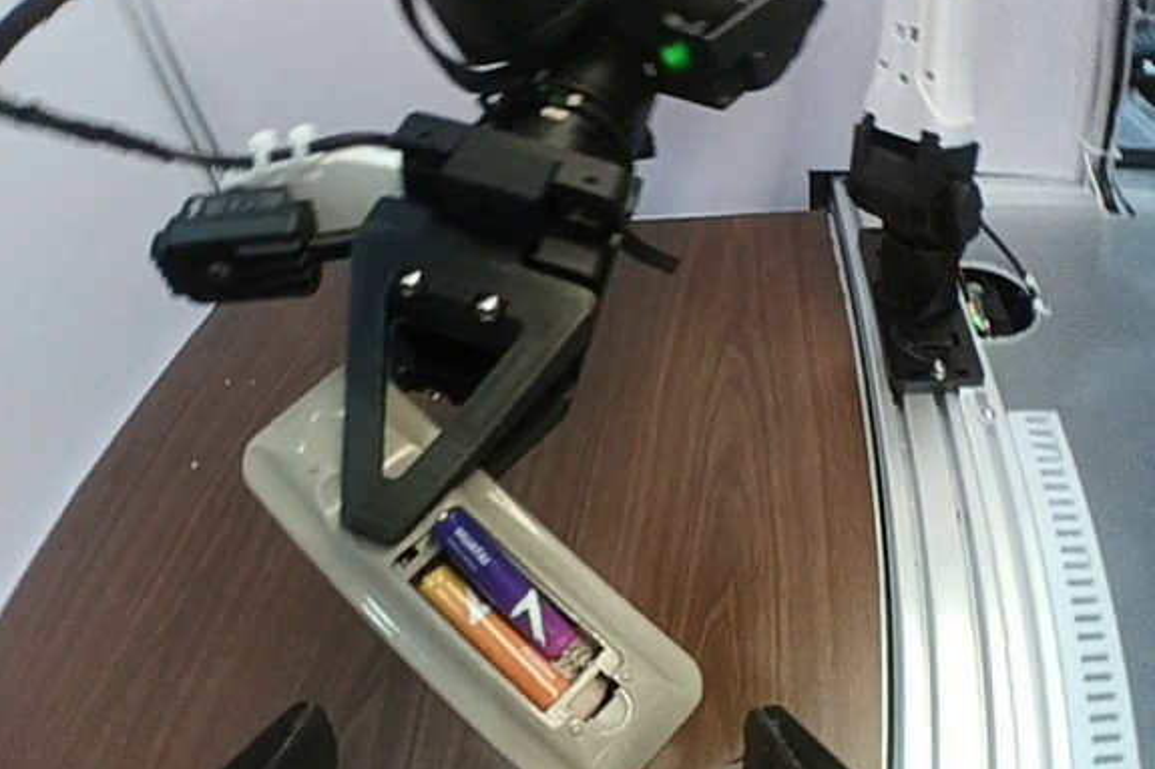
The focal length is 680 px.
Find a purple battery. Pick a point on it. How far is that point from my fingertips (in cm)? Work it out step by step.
Where the fingertips would meet: at (536, 744), depth ≈ 9.3 cm
Purple battery: at (465, 543), depth ≈ 15.4 cm
Ahead = object depth - fingertip depth = 15.4 - 9.3 = 6.1 cm
Right of the fingertips ≈ -1.6 cm
Down from the fingertips ≈ -1.8 cm
Straight-line distance = sqrt(ahead^2 + right^2 + down^2) = sqrt(6.1^2 + (-1.6)^2 + (-1.8)^2) = 6.6 cm
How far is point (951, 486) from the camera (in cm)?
34.8
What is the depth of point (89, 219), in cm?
63.3
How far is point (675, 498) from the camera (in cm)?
40.2
